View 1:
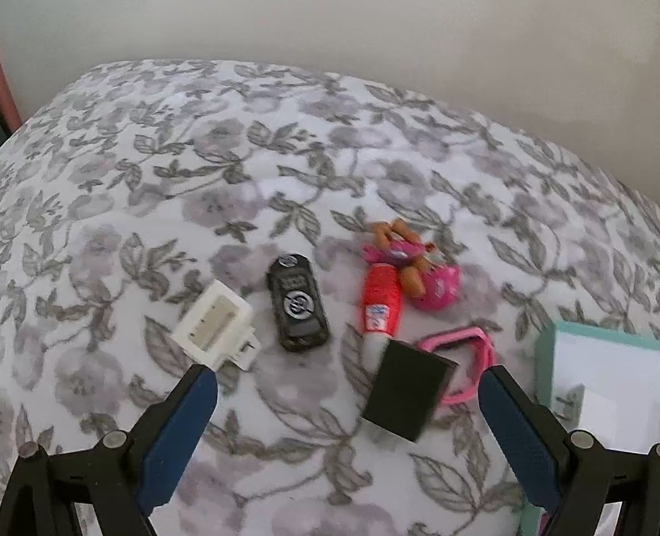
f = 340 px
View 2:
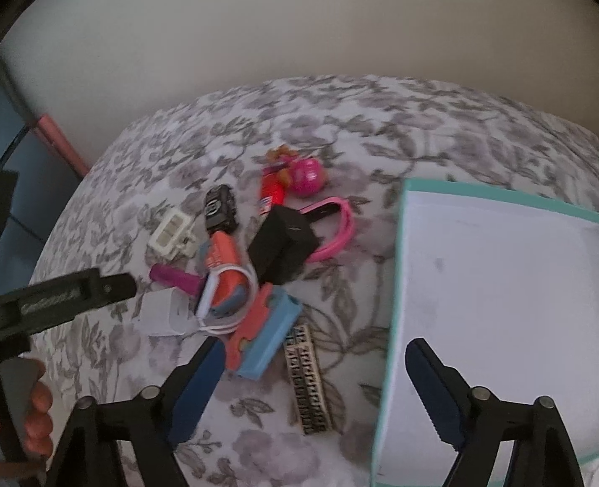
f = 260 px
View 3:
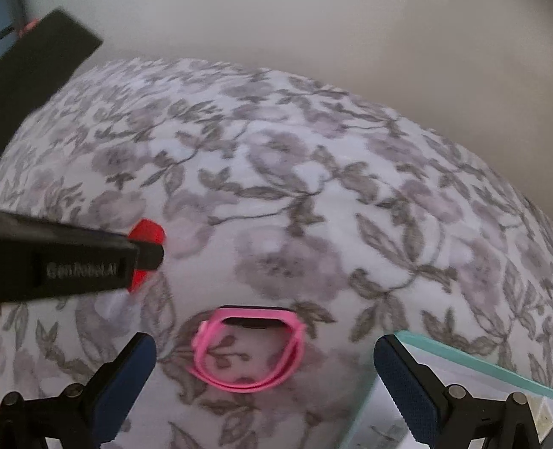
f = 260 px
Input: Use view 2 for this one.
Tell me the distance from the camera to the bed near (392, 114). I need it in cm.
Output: 29.6
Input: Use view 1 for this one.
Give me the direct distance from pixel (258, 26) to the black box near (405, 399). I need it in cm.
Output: 54.9
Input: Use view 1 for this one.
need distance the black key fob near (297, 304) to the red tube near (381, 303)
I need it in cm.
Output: 5.6
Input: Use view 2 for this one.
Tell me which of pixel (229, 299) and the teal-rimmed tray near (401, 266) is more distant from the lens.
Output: pixel (229, 299)
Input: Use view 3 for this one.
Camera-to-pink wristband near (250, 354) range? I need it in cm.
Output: 13.7
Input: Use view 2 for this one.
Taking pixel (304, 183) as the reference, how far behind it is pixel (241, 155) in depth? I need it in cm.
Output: 9.0
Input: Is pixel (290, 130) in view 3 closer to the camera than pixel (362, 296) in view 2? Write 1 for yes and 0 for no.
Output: 0
